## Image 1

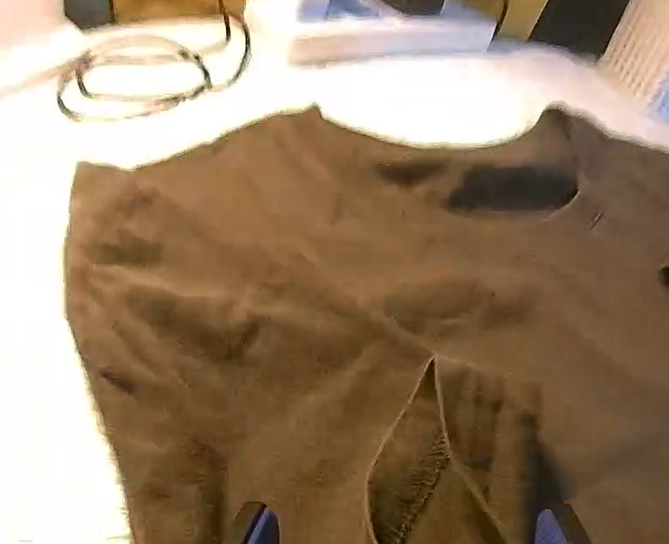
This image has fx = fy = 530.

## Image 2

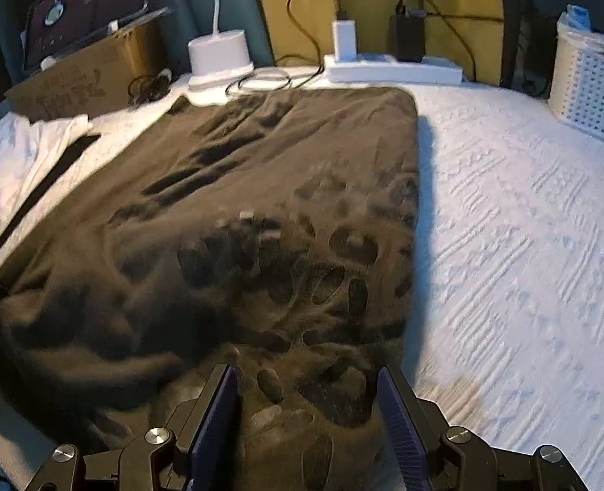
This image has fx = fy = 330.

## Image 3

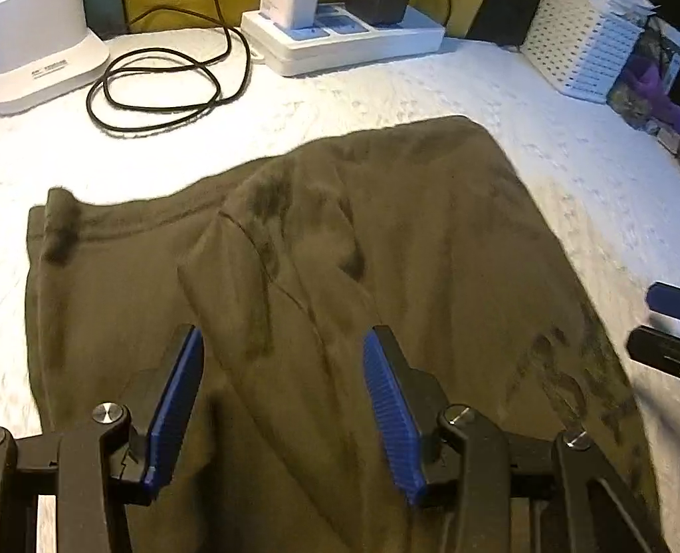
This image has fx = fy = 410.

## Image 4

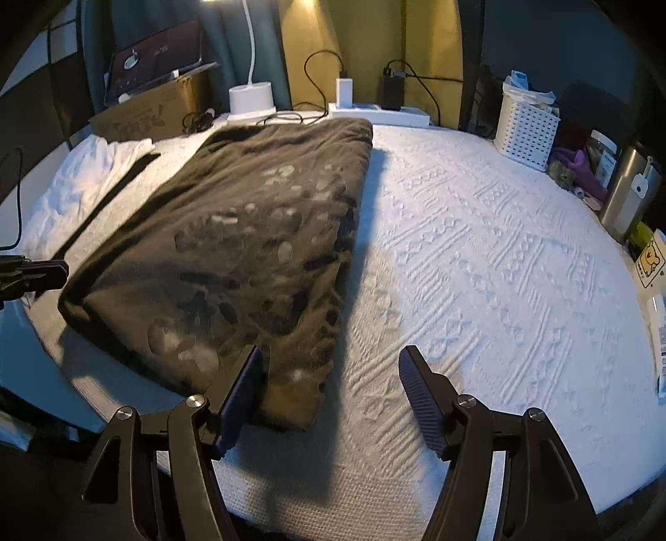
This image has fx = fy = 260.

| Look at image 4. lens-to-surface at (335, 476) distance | 4 inches |
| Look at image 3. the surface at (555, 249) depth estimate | 8 inches |
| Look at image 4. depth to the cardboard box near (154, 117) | 14 inches |
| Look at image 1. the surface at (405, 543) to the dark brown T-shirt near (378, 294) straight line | 4 inches |
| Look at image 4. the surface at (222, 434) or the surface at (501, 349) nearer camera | The surface at (222, 434) |
